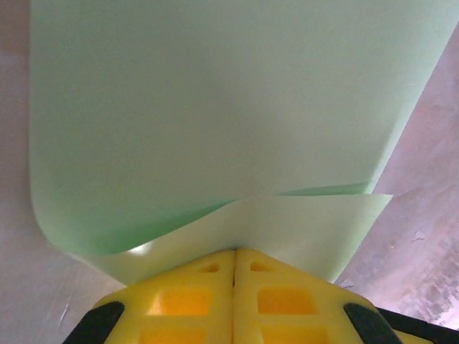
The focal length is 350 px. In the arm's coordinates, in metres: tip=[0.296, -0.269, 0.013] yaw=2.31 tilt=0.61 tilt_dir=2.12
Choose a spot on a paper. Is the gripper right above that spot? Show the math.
Paper: pixel (219, 64)
Going straight down, the gripper lands at: (231, 264)
Offset right in the image ≈ -0.003 m
Offset up in the image ≈ 0.057 m
Image right, in the arm's axes = (cos(yaw), sin(yaw)) = (cos(2.31), sin(2.31)) = (-0.674, 0.739)
Image up, in the arm's axes = (-sin(yaw), cos(yaw)) = (-0.739, -0.674)
Move = offset right × image right + offset up × image up = -0.003 × (-0.674, 0.739) + 0.057 × (-0.739, -0.674) = (-0.040, -0.041) m
New position = tip + move = (0.296, -0.269) + (-0.040, -0.041) = (0.256, -0.310) m
Distance to move = √((-0.040)² + (-0.041)²) = 0.057 m
Lined up (within 0.02 m)? 0.057 ≥ 0.02, so no
